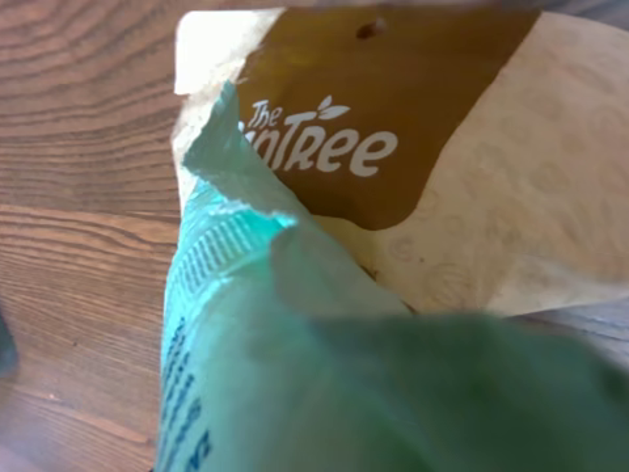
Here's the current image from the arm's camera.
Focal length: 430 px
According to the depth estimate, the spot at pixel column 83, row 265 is 233 millimeters from the camera.
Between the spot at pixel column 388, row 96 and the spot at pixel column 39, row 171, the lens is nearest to the spot at pixel column 388, row 96.
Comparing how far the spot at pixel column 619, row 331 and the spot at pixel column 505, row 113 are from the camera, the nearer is the spot at pixel column 505, row 113.
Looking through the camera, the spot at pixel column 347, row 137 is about 110 millimeters away.
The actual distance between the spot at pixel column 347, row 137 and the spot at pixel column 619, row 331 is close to 96 millimeters.
